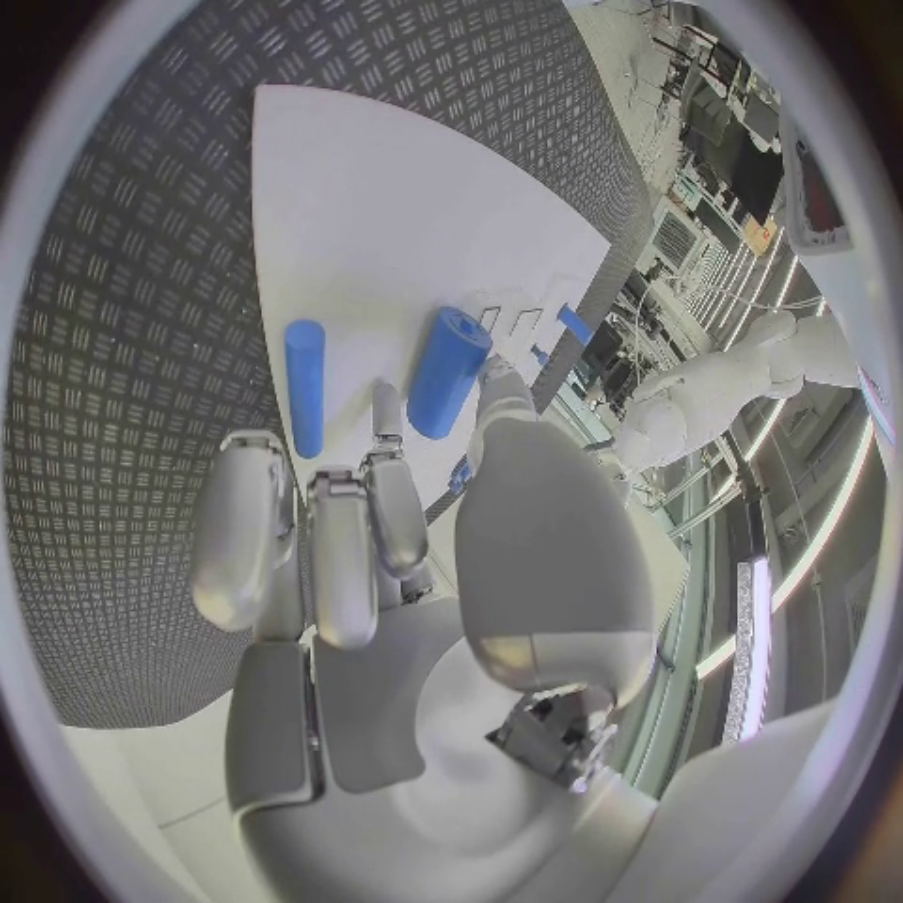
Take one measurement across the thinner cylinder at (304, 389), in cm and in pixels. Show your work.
Real span ≈ 5.1 cm
Edges: (304, 320), (304, 458)
Span in the image = 458 - 320 = 138 px
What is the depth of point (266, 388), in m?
0.090
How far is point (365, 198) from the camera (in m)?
0.068
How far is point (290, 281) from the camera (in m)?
0.070
